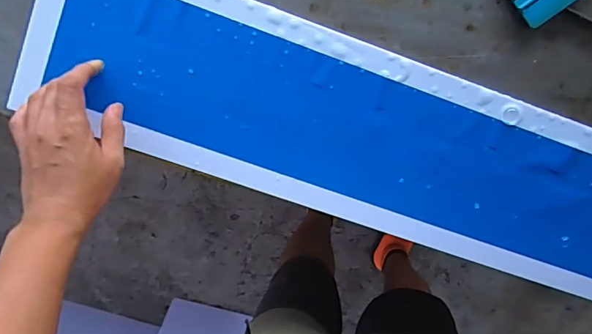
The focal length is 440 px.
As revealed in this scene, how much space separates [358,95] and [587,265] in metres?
0.360

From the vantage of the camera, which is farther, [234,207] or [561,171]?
[234,207]

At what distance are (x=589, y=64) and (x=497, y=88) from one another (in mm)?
107

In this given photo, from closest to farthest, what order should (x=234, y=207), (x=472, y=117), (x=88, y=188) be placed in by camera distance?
(x=88, y=188) < (x=472, y=117) < (x=234, y=207)

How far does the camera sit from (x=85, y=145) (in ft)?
1.430

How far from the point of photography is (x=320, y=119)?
49.8 centimetres

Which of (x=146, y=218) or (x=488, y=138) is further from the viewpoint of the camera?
(x=146, y=218)

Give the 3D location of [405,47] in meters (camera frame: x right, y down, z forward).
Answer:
(0.123, -0.134, 0.474)

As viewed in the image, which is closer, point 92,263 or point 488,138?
point 488,138

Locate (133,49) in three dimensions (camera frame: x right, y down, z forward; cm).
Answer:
(-17.2, -12.8, 49.4)

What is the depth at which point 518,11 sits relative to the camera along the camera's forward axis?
0.445 meters

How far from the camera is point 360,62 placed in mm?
479

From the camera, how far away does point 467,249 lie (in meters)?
0.526

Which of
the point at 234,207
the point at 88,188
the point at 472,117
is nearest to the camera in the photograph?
the point at 88,188

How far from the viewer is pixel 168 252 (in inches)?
54.30

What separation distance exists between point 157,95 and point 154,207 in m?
0.901

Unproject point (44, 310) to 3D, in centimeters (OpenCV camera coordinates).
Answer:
(-19.6, 11.2, 39.3)

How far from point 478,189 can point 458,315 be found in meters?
0.997

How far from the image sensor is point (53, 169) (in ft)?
1.414

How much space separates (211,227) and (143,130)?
0.861 meters

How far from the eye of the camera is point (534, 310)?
1.355 meters

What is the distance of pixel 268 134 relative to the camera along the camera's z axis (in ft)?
1.657

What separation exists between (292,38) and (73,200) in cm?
26.1
